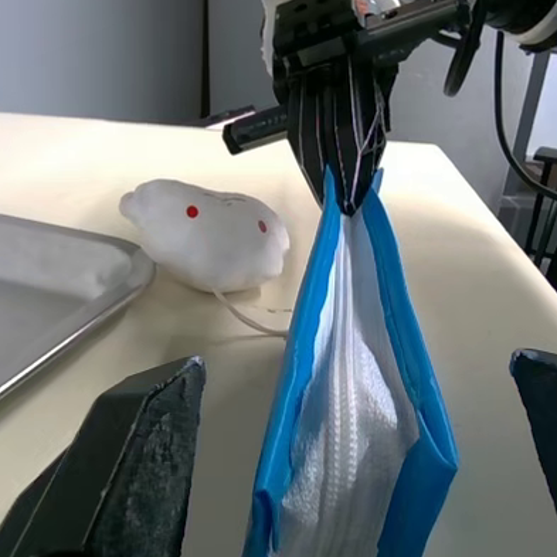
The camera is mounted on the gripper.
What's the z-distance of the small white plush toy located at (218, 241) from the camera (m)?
0.263 m
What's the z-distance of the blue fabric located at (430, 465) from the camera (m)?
0.092 m
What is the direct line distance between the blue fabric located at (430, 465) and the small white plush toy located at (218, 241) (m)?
0.191 m
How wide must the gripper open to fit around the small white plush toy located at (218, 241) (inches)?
1.9 in
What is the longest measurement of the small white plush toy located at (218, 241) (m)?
0.076 m
